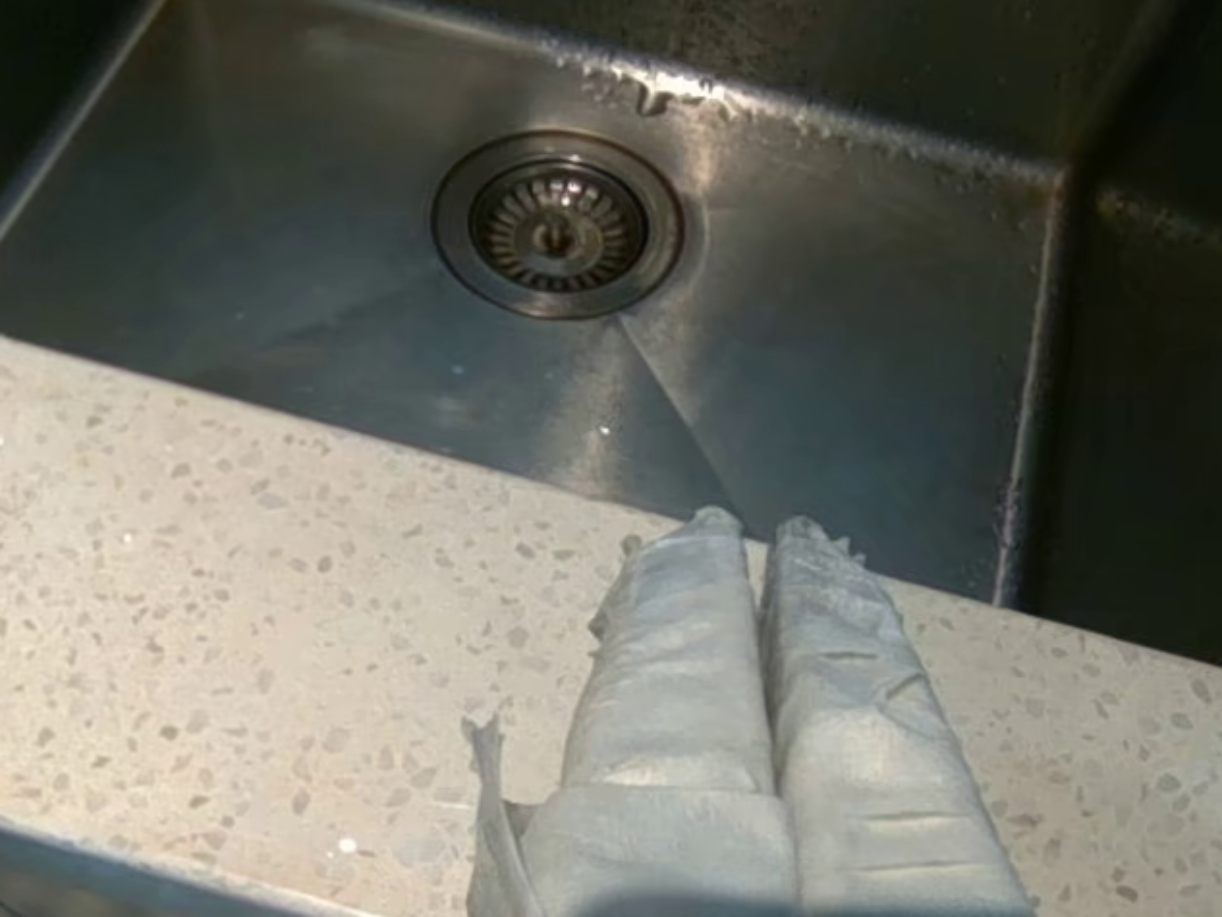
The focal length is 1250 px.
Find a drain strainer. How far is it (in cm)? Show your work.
Pixel: (556, 219)
Edges: (435, 224), (680, 224)
Apparent span = 680 − 435 = 245 px
Real span ≈ 11.6 cm
Depth = focal length × real span ÷ apparent span = 1250 × 11.6 ÷ 245 = 59.2 cm
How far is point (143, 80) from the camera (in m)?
0.611
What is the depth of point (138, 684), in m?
0.234
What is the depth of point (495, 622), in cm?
24.8
